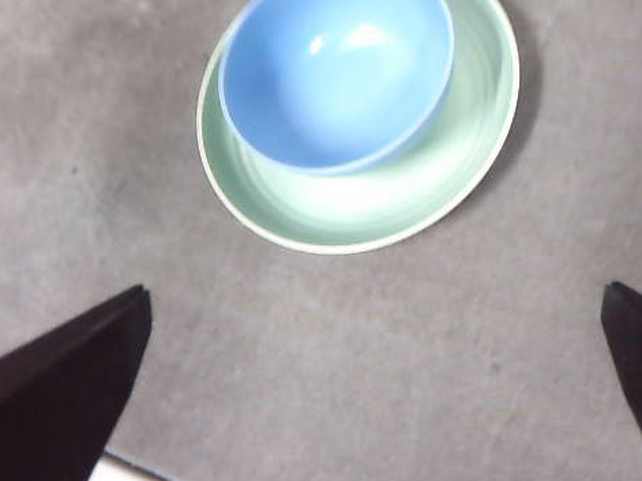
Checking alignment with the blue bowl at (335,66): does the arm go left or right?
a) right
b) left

b) left

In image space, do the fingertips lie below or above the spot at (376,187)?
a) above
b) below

b) below

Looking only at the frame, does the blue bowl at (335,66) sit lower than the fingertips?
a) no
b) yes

a) no

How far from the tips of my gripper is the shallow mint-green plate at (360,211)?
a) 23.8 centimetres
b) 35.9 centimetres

a) 23.8 centimetres

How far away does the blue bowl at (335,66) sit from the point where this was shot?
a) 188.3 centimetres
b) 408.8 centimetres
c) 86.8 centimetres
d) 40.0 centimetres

d) 40.0 centimetres

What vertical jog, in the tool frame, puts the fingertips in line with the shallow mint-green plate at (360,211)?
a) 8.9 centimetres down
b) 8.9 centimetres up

a) 8.9 centimetres down

